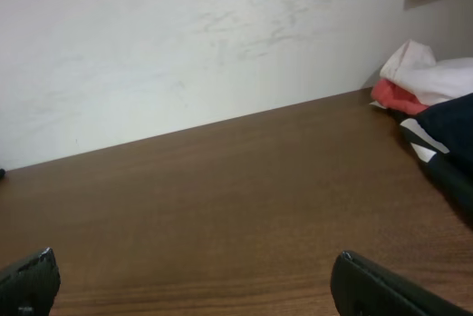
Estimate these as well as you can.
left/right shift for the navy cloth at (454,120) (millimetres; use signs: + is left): -302
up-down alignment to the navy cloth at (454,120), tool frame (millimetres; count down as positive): 32
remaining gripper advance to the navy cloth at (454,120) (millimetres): 258
